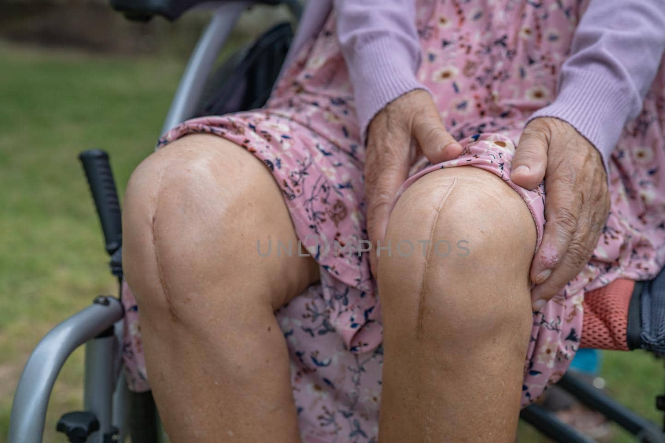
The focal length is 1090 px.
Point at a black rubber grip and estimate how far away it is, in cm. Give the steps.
Location: (104, 195)
Edges: (93, 149), (116, 250)
Span in the image = sqrt((116 - 93)**2 + (250 - 149)**2) = 104 px
Actual span ~ 9.5 cm
Depth = focal length * actual span / span in the image = 1090 * 9.5 / 104 = 99.6 cm
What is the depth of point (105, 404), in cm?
98.3
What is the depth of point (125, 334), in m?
0.968
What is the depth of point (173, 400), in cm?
84.9
